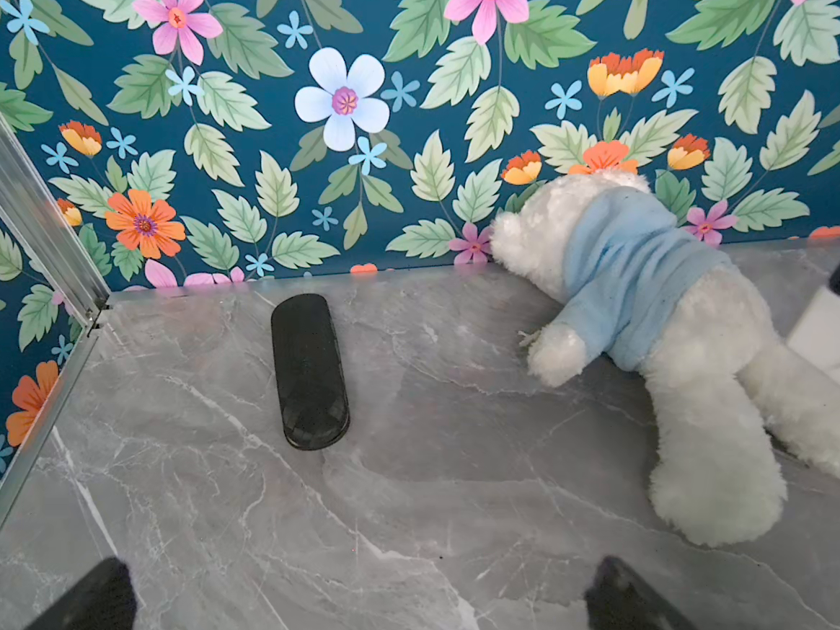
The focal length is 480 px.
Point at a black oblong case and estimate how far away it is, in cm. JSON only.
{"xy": [310, 370], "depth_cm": 42.9}
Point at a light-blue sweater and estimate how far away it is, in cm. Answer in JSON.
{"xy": [657, 318], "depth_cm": 35.0}
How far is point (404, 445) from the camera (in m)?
0.41
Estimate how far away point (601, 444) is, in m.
0.39
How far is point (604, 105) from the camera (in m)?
0.44
